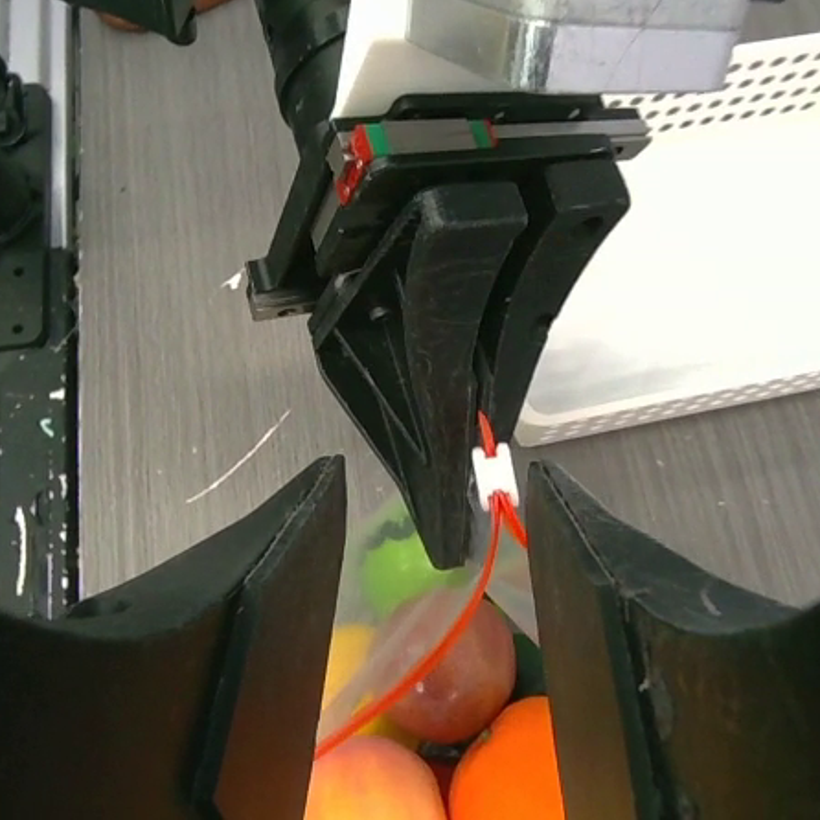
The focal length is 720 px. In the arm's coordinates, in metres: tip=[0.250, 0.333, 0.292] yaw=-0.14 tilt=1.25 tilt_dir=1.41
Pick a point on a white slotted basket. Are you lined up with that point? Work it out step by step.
White slotted basket: at (811, 239)
Where the gripper would land, going straight down: (422, 530)
Gap right in the image ≈ 0.266 m
Gap up in the image ≈ 0.229 m
Image right, in the arm's axes = (cos(yaw), sin(yaw)) = (cos(-0.14), sin(-0.14)) = (0.990, -0.140)
Image up, in the arm's axes = (-sin(yaw), cos(yaw)) = (0.140, 0.990)
Move = gap right * image right + gap up * image up = 0.266 * (0.990, -0.140) + 0.229 * (0.140, 0.990) = (0.295, 0.189) m
New position = tip + move = (0.250, 0.333) + (0.295, 0.189) = (0.545, 0.522) m
Distance to move = sqrt(0.295^2 + 0.189^2) = 0.350 m
Lined up (within 0.02 m)? 0.350 >= 0.02, so no
